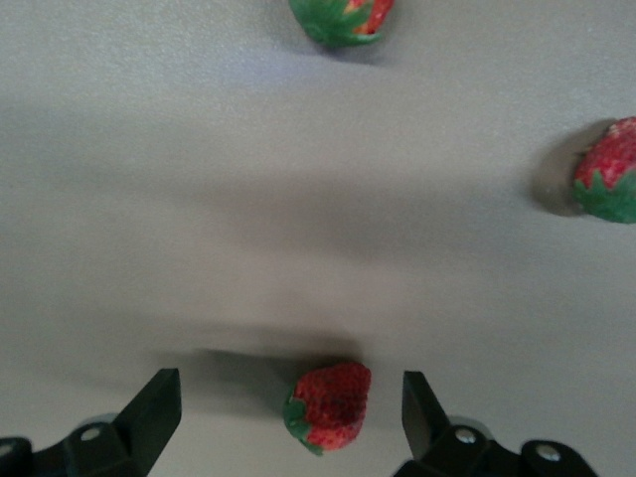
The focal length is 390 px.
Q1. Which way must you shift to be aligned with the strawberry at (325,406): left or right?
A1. Right

